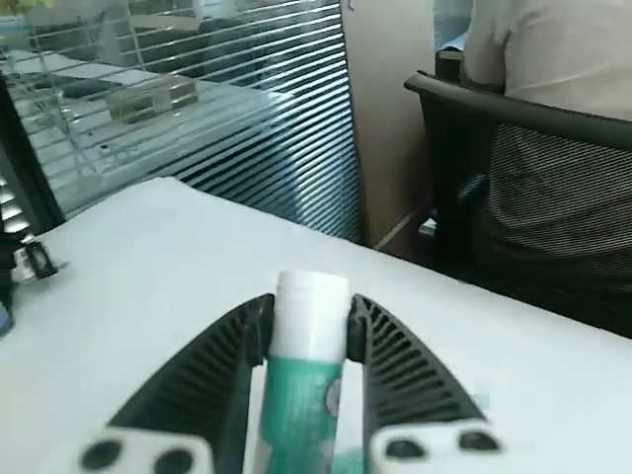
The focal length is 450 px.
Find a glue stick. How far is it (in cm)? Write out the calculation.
Position in the image: (312, 303)
Endpoints: (267, 370), (341, 380)
Size in the image = sqrt((341 - 267)^2 + (380 - 370)^2) = 75 px
True size ≈ 2.2 cm
Distance from the camera = focal length * true size / size in the image = 450 * 2.2 / 75 = 13.2 cm
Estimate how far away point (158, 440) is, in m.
0.077
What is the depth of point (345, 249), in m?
0.539
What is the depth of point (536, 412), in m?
0.357
